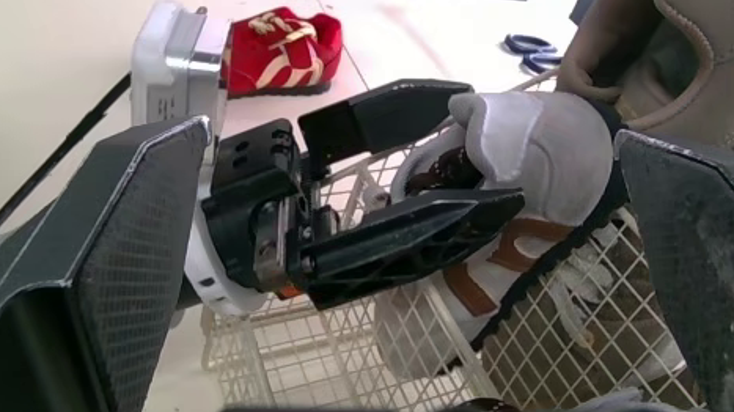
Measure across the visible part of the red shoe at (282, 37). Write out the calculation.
True size: about 7.8 cm
Opposite edges: (281, 8), (284, 93)
Apparent size = sqrt((284 - 281)^2 + (93 - 8)^2) = 85 px
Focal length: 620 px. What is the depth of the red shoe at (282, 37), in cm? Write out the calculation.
Distance from the camera = focal length * true size / apparent size = 620 * 7.8 / 85 = 56.9 cm
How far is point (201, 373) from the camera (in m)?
0.335
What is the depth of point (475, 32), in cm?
81.4
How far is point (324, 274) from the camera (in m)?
0.209
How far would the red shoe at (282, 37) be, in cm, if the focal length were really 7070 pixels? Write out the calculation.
Distance from the camera = focal length * true size / apparent size = 7070 * 7.8 / 85 = 648.8 cm
